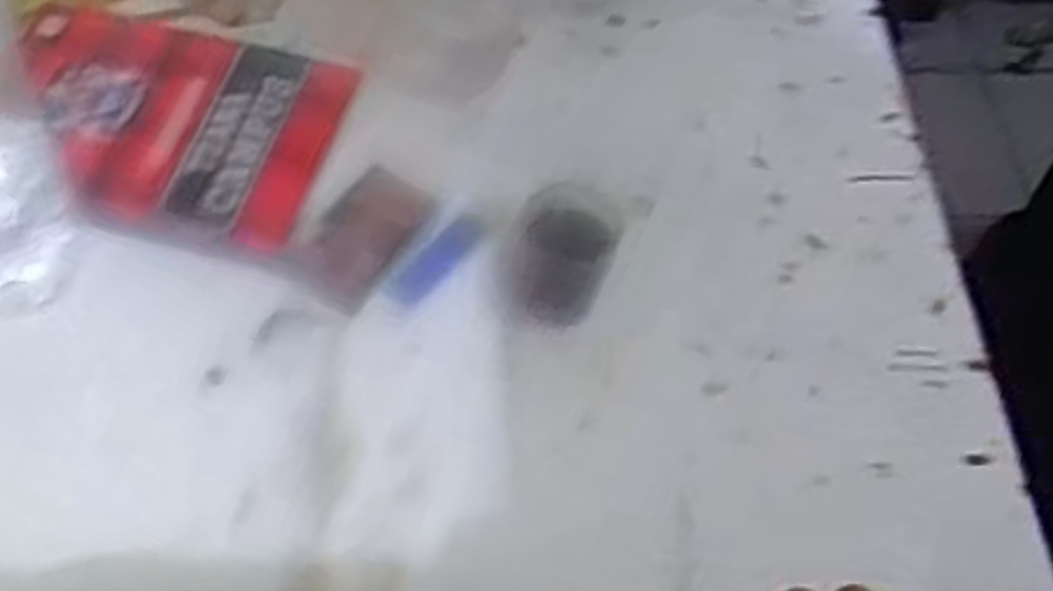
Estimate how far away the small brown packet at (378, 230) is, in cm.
82.9
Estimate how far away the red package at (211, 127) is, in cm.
88.6
